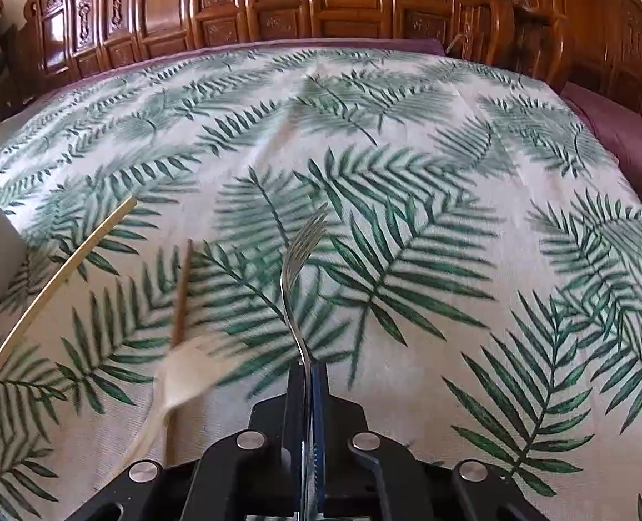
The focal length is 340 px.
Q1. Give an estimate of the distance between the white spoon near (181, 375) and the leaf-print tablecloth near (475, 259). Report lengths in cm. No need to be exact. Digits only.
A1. 16

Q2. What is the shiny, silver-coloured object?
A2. A metal fork

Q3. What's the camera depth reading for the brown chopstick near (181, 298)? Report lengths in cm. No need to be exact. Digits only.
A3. 17

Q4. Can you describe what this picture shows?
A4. A black gripper holds a metal fork over a surface covered with leaf-print cloth, with a pale wooden utensil and two thin sticks to the left and carved wooden furniture behind.

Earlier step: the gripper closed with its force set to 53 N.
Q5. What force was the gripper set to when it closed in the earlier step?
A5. 53 N

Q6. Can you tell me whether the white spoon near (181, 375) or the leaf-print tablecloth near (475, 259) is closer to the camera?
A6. white spoon

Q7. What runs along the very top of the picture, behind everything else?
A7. Carved wooden furniture

